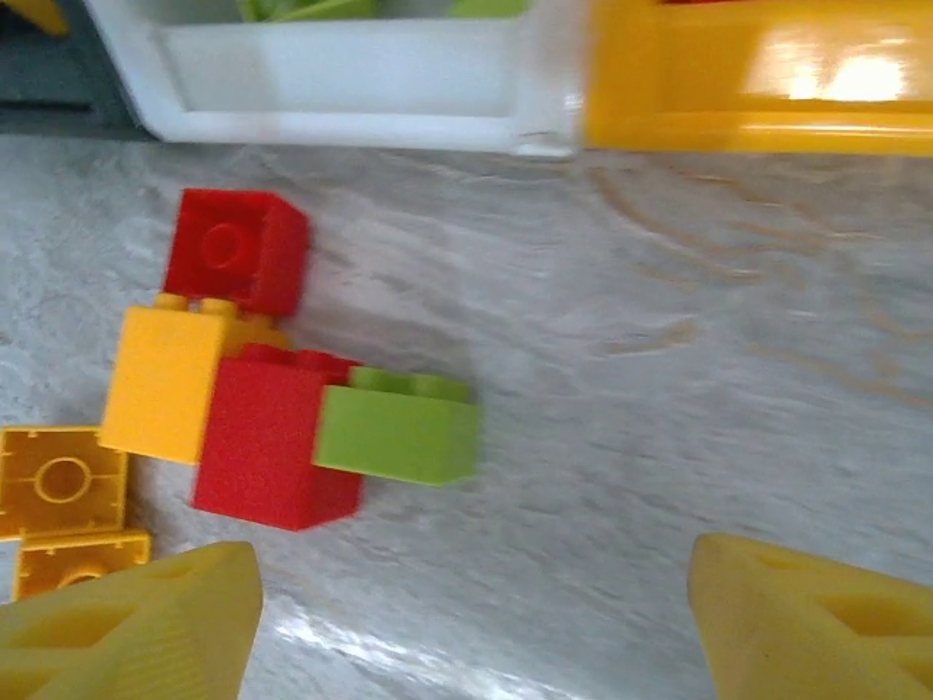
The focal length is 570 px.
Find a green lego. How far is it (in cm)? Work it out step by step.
Pixel: (394, 426)
Opposite edges: (391, 477), (408, 375)
Size in pixels = √((408 - 391)² + (477 - 375)²) = 103 px
True size ≈ 2.5 cm
Depth = focal length · true size / size in pixels = 570 · 2.5 / 103 = 13.8 cm
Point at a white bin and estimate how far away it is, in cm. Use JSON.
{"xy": [413, 80], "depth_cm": 13.2}
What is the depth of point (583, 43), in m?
0.11
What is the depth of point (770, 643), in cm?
7.0
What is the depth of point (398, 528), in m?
0.16
